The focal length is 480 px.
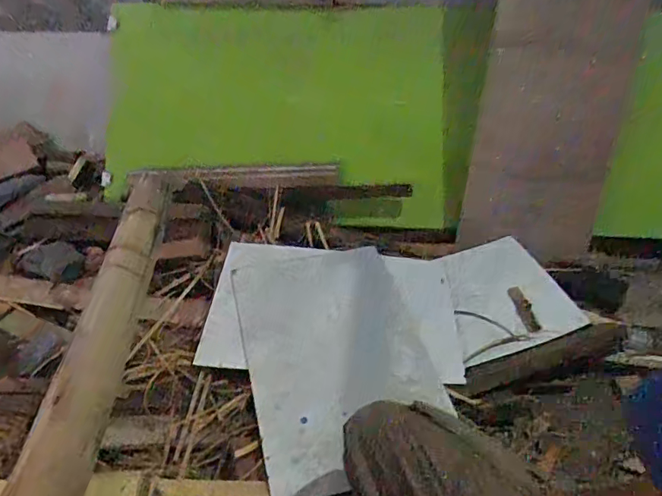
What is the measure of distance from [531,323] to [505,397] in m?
0.181

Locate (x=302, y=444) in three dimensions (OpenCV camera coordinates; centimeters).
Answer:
(-4.6, 32.1, 78.7)

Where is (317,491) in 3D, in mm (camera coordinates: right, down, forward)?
(-20, 373, 741)

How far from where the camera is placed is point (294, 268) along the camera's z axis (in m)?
1.090

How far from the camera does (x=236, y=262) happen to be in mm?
1081

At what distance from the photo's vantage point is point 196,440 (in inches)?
33.40

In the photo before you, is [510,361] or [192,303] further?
[192,303]

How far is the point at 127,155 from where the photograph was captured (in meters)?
1.114

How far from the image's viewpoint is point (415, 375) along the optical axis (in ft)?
2.968

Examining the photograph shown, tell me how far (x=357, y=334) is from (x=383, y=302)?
0.107 meters

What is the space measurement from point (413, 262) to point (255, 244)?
0.368 metres

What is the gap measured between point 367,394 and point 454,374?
0.176 meters

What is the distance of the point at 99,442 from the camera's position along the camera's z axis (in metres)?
0.828

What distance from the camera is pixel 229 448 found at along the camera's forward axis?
839mm

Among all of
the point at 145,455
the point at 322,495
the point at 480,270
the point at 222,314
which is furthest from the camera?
the point at 480,270

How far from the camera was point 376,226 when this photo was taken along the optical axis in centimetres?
115.3

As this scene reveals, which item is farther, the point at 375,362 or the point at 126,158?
the point at 126,158

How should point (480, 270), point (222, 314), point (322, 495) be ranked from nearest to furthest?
point (322, 495)
point (222, 314)
point (480, 270)

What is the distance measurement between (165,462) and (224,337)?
0.771 feet

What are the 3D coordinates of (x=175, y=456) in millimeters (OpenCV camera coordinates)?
(-269, 362, 839)

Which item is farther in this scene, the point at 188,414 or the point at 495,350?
the point at 495,350

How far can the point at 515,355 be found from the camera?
0.965 meters

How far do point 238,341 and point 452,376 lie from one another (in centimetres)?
41.3
